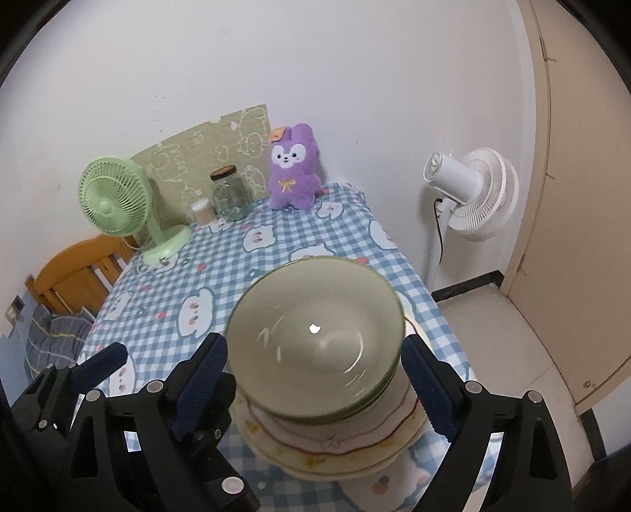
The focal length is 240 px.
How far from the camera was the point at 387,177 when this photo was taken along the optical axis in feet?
2.29

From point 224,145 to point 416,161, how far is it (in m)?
0.58

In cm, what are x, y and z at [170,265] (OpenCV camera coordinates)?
(-34.9, -1.2, 51.9)

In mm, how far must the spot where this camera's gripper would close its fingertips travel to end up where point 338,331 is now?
62

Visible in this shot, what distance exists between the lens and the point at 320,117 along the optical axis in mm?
562

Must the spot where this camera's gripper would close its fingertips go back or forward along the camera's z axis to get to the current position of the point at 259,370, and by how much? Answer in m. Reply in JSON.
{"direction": "forward", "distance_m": 0.028}

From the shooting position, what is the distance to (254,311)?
0.608ft

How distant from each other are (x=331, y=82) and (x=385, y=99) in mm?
161

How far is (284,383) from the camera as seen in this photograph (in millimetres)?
155

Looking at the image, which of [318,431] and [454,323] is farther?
[454,323]

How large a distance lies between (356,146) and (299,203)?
254mm

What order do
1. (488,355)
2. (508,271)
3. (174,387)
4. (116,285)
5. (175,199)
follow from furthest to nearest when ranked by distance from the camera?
(508,271), (488,355), (175,199), (116,285), (174,387)

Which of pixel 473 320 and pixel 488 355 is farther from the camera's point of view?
pixel 473 320

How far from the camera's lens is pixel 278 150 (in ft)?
1.79

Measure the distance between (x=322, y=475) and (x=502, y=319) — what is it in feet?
4.13

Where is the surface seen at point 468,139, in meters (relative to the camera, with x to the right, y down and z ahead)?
(0.536, -0.455, 0.624)

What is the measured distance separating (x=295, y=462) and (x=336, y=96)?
0.73 m

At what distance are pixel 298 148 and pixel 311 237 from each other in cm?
23.5

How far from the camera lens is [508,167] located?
0.44 m

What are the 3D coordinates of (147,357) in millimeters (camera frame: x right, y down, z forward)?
(-274, 144, 315)

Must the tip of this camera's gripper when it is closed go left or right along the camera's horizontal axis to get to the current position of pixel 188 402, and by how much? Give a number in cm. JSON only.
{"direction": "left", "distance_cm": 4.5}

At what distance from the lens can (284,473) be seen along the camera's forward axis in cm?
17.7

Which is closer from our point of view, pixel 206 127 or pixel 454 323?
pixel 206 127

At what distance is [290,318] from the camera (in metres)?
0.19

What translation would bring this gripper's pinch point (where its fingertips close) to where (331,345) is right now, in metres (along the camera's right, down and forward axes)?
(0.013, 0.022, 0.054)

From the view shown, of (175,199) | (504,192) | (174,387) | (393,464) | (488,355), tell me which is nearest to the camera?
(174,387)

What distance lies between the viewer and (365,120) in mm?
578
